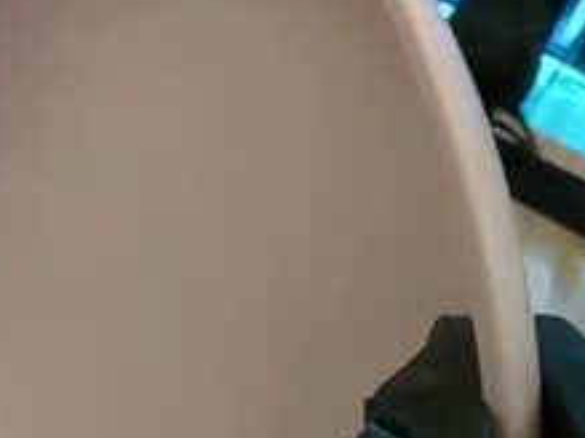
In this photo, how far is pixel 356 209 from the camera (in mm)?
129

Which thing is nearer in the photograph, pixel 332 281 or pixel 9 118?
pixel 332 281

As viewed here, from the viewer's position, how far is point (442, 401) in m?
0.079

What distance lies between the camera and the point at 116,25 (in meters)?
0.168

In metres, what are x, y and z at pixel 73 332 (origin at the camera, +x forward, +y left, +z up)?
(0.191, 0.045, -0.024)

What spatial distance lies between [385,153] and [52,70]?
90 millimetres

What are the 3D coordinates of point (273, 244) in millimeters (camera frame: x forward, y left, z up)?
(147, 3, -4)

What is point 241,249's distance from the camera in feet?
0.504

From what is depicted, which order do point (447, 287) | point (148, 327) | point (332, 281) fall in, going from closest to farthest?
point (447, 287) < point (332, 281) < point (148, 327)

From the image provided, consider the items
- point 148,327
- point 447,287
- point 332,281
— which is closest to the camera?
point 447,287

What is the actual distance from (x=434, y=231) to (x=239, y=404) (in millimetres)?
60

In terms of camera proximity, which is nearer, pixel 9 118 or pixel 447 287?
pixel 447 287

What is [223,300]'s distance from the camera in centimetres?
15.9

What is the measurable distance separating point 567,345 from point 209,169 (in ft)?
0.270

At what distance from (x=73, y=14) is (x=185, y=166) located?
4.0 centimetres

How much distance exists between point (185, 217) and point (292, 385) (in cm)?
3.9

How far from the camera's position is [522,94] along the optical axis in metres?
0.741

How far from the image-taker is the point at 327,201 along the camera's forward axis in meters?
0.135

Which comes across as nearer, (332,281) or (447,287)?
(447,287)

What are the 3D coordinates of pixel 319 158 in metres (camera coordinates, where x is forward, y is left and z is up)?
(0.135, -0.005, 0.009)

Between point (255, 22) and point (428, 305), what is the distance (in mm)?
55

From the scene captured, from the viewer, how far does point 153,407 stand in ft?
0.575

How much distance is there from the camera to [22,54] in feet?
0.614
